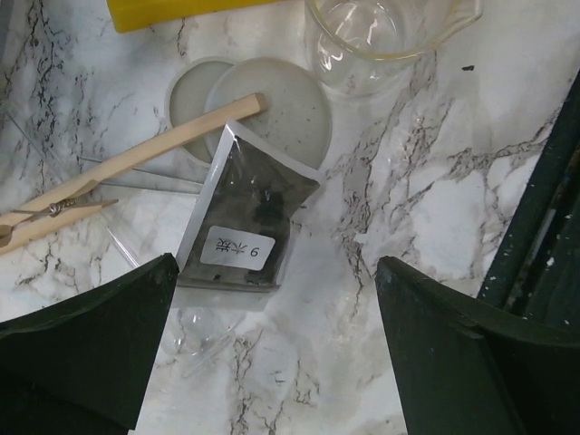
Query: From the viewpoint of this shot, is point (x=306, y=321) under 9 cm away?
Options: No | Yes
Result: No
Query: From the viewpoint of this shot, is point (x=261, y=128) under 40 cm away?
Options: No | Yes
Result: Yes
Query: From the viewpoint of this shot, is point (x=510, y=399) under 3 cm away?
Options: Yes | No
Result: No
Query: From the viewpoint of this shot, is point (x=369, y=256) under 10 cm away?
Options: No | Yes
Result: No
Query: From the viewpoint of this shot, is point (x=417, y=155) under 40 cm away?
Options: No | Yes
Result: Yes
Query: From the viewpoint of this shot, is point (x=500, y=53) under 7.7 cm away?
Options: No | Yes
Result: No
